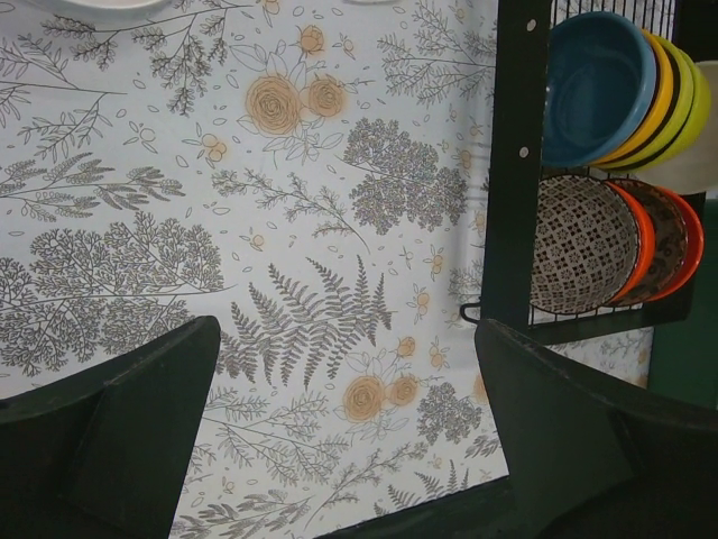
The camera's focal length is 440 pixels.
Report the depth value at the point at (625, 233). roughly 330 mm
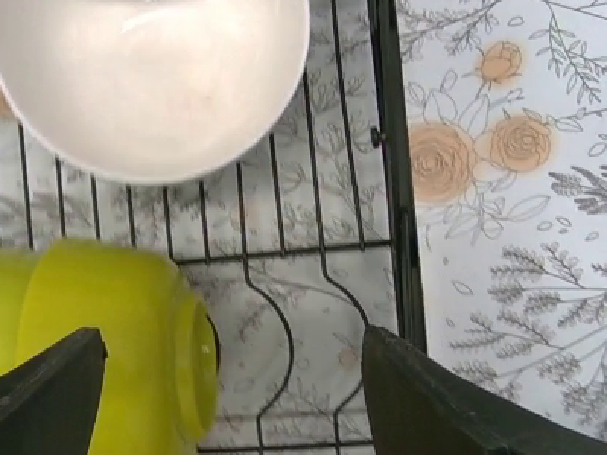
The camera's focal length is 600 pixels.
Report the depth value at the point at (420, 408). roughly 104 mm
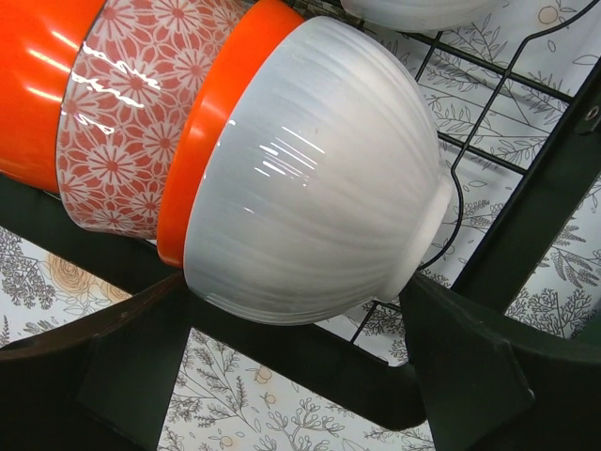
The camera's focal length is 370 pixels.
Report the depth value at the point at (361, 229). roughly 102 mm
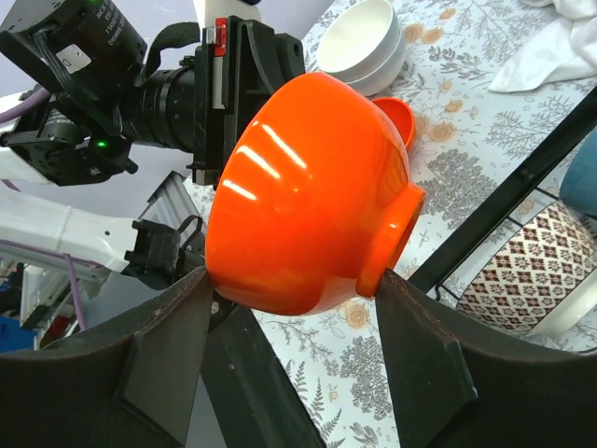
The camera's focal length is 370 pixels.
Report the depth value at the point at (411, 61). roughly 531 mm
